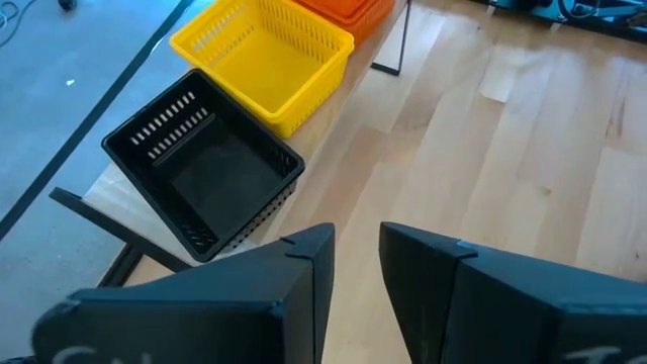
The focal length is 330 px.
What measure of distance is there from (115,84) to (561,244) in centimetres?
190.8

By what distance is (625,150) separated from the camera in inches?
18.15

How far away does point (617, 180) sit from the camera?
44.6 cm

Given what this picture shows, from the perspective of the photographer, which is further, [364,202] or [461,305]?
[364,202]

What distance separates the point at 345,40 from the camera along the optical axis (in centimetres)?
31.7

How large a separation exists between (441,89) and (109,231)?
0.488m

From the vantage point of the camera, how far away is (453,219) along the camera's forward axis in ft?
1.459

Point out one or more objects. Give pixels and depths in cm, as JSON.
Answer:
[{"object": "shelf", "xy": [112, 182], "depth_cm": 33.5}]

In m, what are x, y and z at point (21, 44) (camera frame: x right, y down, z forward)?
(-1.690, -0.781, 1.802)

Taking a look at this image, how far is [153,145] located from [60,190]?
0.093 m

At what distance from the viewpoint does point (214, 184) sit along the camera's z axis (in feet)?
1.105

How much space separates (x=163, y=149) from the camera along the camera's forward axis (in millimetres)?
343

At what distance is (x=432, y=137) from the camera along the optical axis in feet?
1.624

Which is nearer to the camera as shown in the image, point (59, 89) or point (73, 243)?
point (73, 243)

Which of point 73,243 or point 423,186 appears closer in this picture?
point 423,186

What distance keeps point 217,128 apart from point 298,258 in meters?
0.322

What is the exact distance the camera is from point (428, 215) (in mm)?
450

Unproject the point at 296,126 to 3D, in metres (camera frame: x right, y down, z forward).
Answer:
(-0.030, -0.061, 0.337)
